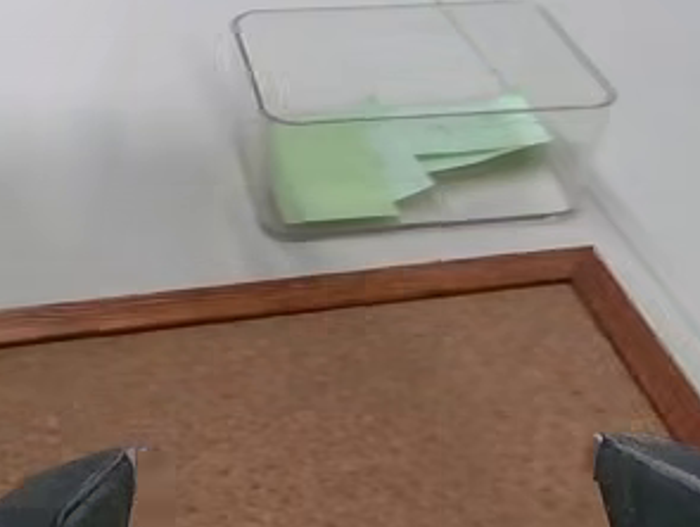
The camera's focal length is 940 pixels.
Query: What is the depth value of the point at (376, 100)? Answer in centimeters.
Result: 47.7 cm
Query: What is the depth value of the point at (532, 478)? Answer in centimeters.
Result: 29.1 cm
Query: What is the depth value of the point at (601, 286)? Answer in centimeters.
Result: 36.7 cm
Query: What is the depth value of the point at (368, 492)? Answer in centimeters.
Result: 28.0 cm
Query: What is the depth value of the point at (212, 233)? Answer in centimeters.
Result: 39.0 cm
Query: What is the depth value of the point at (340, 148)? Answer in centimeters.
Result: 42.8 cm
